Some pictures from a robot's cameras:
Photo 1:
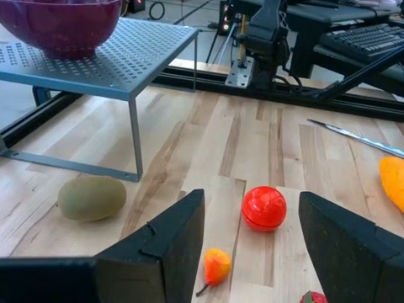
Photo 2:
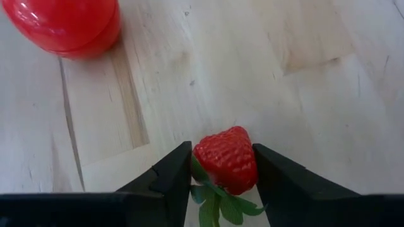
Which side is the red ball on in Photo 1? right
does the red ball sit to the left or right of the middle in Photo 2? left
